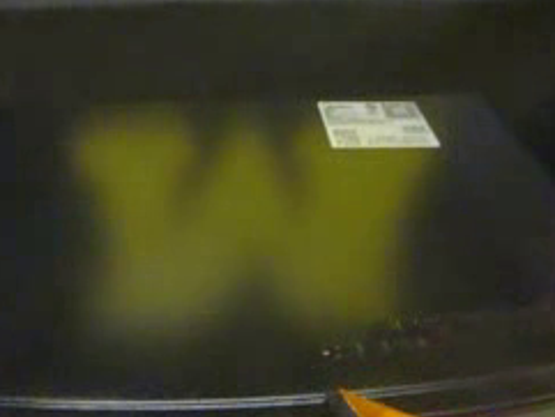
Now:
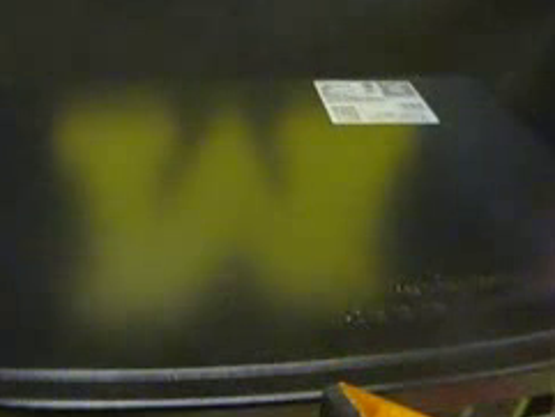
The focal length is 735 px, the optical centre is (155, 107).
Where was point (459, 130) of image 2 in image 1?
[462, 153]
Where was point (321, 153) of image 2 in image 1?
[335, 171]
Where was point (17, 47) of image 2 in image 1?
[34, 59]
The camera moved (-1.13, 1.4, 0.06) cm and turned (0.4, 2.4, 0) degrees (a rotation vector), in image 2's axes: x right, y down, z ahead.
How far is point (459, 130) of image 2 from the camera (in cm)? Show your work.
Same point in image 1: (462, 153)
Lens distortion: too large to triangulate
Depth by eye ≈ 27.0 cm
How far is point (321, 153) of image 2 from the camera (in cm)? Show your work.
Same point in image 1: (335, 171)
Lens distortion: too large to triangulate
Depth by eye ≈ 25.5 cm
